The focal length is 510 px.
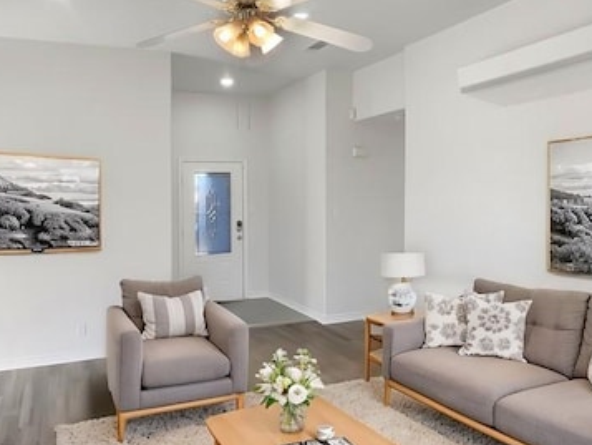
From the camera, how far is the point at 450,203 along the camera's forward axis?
4.64 meters

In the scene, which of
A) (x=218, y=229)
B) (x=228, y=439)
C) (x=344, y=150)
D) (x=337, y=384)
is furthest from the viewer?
(x=218, y=229)

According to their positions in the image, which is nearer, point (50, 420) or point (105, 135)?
point (50, 420)

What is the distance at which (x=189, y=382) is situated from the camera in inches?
123

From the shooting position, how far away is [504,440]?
9.10 feet

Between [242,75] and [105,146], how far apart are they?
220 cm

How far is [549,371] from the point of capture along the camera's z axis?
3185 mm

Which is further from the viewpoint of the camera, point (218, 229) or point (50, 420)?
point (218, 229)

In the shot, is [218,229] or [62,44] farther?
[218,229]

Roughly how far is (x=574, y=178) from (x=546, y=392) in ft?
5.04

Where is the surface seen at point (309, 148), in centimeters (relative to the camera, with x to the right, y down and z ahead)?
(13, -89, 641)

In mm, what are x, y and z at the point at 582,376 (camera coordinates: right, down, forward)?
(1650, 904, 3095)

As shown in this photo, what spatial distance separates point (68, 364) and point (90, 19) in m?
2.95

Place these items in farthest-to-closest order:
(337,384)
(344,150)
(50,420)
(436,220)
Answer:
1. (344,150)
2. (436,220)
3. (337,384)
4. (50,420)

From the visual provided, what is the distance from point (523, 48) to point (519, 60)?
7 centimetres

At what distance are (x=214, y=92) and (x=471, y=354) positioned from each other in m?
5.14

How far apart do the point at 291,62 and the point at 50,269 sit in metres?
3.30

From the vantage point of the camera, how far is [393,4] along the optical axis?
4044 mm

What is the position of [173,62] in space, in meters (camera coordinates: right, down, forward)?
(-1.33, -1.69, 5.45)

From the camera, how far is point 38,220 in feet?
14.3

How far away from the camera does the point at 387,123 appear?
21.2ft

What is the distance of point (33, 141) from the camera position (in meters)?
4.36

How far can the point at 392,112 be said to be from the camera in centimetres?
561
